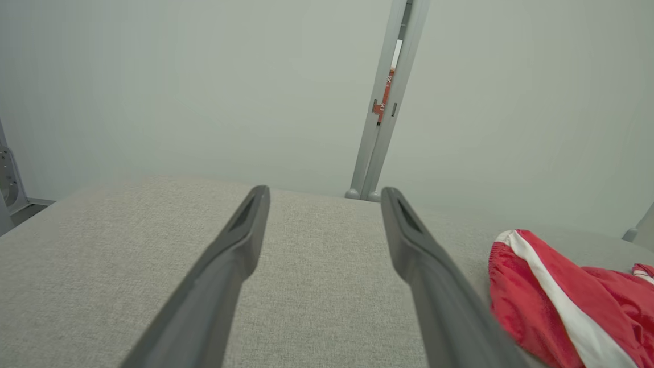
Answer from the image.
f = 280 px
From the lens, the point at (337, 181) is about 31.8 inches away.
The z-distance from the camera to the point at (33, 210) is 31.2 inches.
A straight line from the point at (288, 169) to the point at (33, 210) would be 32.5 inches long.
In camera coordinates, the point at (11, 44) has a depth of 23.6 inches.
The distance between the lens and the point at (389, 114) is 28.7 inches.
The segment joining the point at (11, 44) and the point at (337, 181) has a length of 35.6 inches.
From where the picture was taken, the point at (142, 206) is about 14.4 inches away.
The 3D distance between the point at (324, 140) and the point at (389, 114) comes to 7.2 inches.
